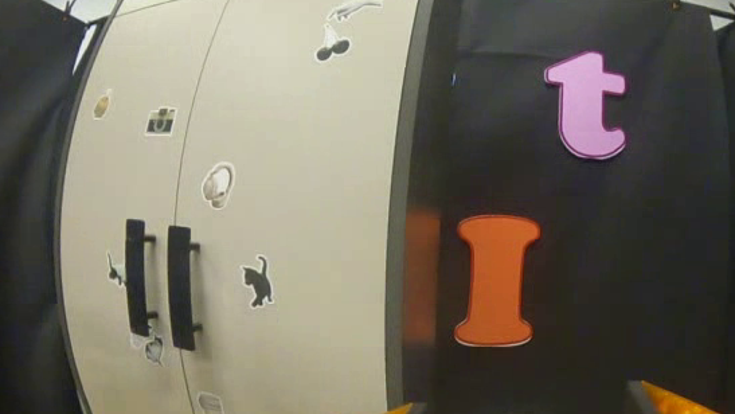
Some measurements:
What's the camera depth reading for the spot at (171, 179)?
about 46.0cm

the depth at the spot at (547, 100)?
about 82.7cm

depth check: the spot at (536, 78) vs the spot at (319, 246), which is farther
the spot at (536, 78)

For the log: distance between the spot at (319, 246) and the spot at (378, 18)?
about 27.6cm

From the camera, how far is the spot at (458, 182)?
about 84.1cm

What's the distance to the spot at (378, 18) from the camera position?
about 42.6cm

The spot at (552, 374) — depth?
about 74.7cm

